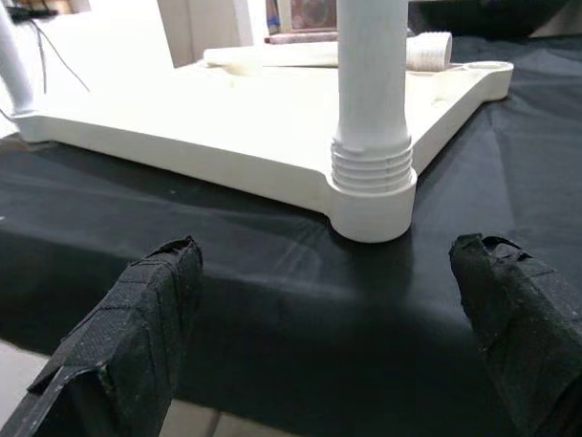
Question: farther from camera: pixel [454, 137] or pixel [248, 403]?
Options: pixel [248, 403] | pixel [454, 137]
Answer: pixel [454, 137]

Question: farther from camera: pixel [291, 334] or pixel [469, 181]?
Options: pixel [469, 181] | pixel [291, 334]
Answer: pixel [469, 181]

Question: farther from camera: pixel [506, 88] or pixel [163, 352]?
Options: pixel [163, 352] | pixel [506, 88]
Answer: pixel [506, 88]

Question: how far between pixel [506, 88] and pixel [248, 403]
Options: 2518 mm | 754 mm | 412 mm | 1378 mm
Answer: 412 mm

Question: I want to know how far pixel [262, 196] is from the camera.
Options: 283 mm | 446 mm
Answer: 283 mm

